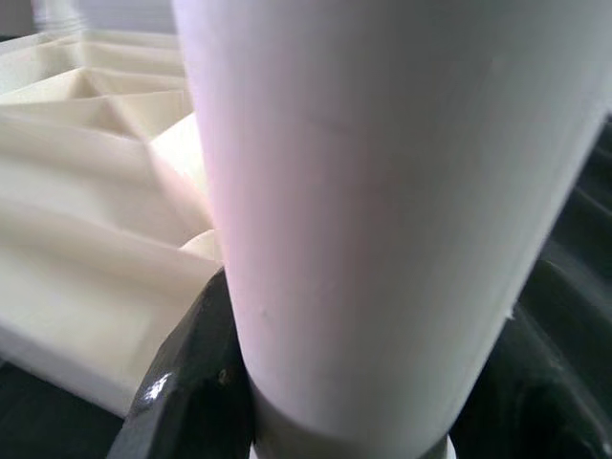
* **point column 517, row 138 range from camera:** 4.6 cm.
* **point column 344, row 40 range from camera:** 4.1 cm.
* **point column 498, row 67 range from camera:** 4.1 cm.
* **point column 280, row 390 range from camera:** 5.7 cm.
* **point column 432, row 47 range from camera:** 3.9 cm.
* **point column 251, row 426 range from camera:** 6.4 cm.
